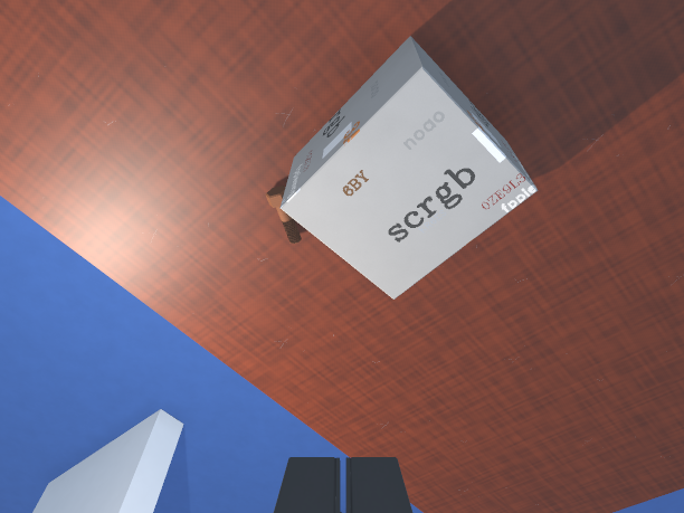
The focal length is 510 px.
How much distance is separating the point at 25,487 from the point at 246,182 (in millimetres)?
1994

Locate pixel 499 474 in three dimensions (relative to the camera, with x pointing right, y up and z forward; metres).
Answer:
(0.178, -0.248, 0.580)

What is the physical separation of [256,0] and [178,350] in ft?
4.05

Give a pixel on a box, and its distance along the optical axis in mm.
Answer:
[404,173], 292 mm

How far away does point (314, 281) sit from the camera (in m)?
0.43

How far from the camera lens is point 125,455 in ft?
4.88

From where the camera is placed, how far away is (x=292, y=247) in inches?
16.42

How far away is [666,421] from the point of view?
1.709ft

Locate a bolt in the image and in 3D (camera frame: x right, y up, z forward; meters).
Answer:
(286, 220), at (-0.042, 0.027, 0.388)

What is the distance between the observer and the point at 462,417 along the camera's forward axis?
0.53 m

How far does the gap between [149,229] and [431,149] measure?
246 mm

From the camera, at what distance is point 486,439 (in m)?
0.55

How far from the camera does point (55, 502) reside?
5.311 ft

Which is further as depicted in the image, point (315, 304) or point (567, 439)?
point (567, 439)

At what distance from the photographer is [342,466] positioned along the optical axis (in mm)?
1682

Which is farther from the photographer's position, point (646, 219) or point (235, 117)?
point (646, 219)

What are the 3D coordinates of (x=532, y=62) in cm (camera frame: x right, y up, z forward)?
(12.3, 12.6, 33.1)

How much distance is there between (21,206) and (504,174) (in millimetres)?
365

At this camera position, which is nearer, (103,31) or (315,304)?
(103,31)
